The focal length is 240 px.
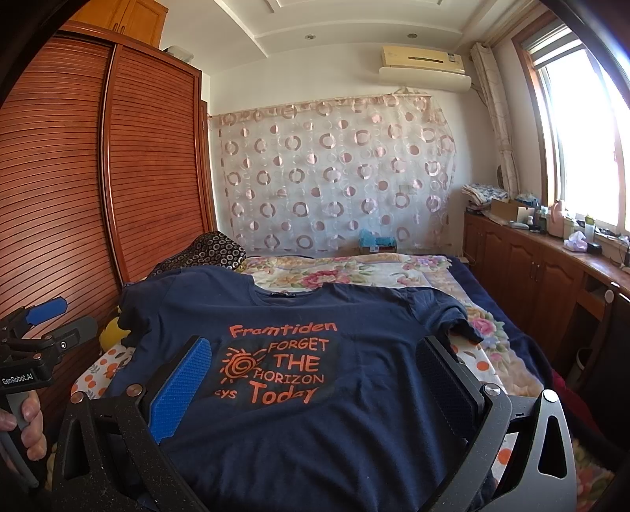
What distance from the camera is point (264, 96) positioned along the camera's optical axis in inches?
71.88

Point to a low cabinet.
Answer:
(551, 268)

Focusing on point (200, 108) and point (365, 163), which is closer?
point (200, 108)

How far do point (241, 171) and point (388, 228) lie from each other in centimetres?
144.9

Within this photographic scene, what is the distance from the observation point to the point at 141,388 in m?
0.062

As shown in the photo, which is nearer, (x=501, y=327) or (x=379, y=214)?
(x=501, y=327)

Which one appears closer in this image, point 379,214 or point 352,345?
point 352,345

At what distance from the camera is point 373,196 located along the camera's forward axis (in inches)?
79.57

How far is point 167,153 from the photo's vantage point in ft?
3.185

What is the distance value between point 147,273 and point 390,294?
3.275 ft

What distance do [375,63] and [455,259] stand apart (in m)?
1.845

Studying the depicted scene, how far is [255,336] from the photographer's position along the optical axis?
0.393m

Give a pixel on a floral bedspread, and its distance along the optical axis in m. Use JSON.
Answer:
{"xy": [354, 272], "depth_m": 1.318}

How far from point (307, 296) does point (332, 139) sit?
1.817 meters

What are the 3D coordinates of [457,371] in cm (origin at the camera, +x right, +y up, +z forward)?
(5.3, -3.8, 7.4)

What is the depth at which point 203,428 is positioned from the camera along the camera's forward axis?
0.688 ft

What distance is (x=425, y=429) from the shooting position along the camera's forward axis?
19.8 cm

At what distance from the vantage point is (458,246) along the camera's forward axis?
1.992 meters

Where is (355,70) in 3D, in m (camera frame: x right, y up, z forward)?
(0.369, 1.782, 1.627)
